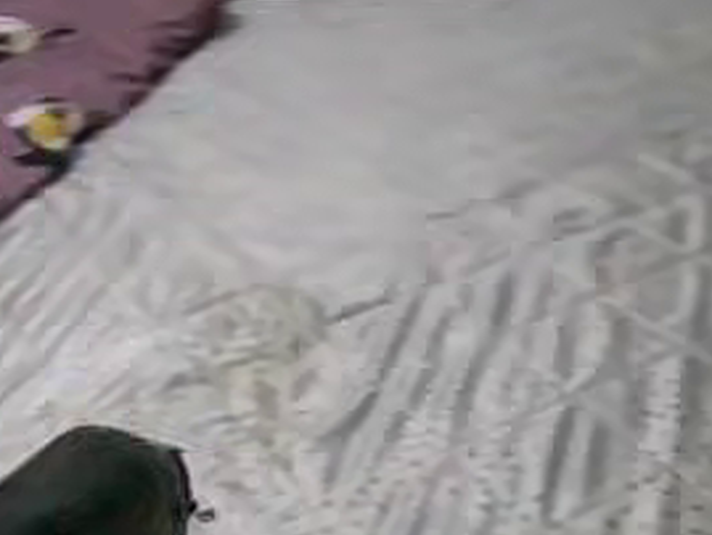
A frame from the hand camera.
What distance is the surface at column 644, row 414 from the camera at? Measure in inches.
26.8 inches
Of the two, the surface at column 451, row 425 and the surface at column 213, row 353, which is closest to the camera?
The surface at column 451, row 425
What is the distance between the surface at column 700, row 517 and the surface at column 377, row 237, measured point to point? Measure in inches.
17.0 inches
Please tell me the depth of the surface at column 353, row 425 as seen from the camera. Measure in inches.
28.5 inches
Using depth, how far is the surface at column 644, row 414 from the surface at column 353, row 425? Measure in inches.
7.7 inches
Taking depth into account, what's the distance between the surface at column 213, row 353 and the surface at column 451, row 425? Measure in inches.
8.4 inches
